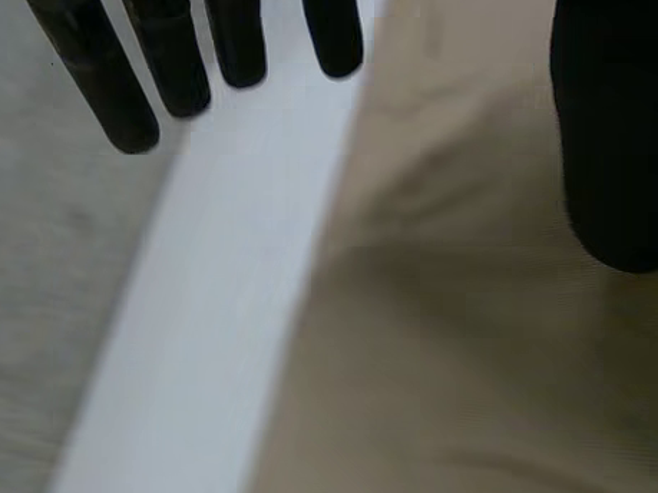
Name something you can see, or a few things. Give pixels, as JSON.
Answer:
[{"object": "cloth", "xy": [513, 369]}]

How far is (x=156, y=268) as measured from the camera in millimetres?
506

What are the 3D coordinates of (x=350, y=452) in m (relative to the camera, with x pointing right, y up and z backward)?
(0.007, -0.069, -0.191)

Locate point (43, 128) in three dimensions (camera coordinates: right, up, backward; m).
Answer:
(-0.299, 0.124, -0.584)

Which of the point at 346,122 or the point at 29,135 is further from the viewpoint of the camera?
the point at 29,135

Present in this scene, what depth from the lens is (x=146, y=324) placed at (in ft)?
1.477

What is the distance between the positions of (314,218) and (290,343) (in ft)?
0.219

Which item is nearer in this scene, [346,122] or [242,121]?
[346,122]

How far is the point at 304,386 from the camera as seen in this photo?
225 mm

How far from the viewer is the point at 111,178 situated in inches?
24.14

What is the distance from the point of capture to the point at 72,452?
47.4 centimetres

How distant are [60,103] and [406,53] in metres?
0.468

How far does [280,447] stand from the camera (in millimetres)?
221

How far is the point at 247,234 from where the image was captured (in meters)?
0.350

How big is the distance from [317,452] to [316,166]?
6.27 inches

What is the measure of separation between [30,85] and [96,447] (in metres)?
0.392

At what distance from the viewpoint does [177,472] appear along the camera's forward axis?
0.935ft

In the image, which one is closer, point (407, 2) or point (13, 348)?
point (407, 2)
